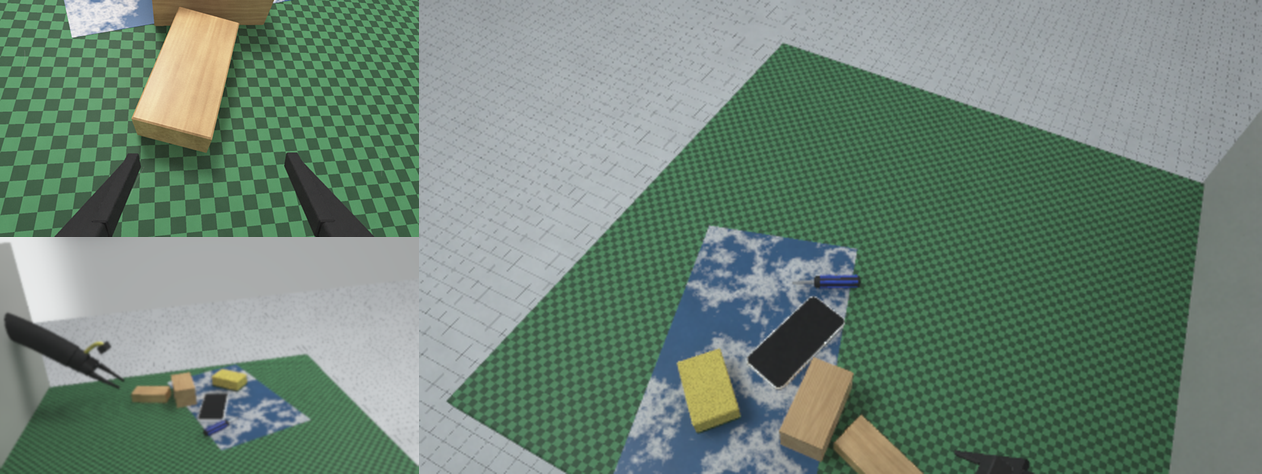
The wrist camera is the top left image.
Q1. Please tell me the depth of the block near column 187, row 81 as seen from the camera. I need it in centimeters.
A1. 16.8 cm

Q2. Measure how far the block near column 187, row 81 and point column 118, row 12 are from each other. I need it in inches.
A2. 4.8 in

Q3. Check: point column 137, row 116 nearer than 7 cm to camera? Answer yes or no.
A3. no

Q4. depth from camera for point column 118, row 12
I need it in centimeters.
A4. 22.8 cm

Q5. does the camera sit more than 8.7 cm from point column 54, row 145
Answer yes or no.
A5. yes

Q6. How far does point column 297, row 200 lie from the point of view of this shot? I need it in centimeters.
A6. 17.2 cm

